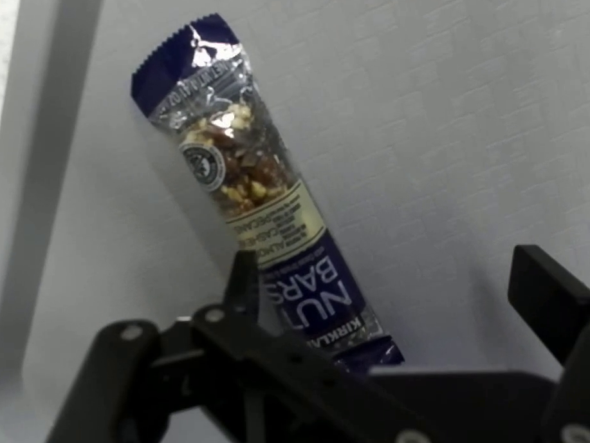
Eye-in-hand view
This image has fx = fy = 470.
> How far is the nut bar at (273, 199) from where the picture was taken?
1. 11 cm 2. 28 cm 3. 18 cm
3
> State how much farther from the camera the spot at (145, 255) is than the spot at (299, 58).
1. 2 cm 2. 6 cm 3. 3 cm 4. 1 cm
3
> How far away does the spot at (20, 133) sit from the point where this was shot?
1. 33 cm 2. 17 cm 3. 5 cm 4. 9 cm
2
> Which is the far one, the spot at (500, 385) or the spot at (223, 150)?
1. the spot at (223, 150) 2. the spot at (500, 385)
1
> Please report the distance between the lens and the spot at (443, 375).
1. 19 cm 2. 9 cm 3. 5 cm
2
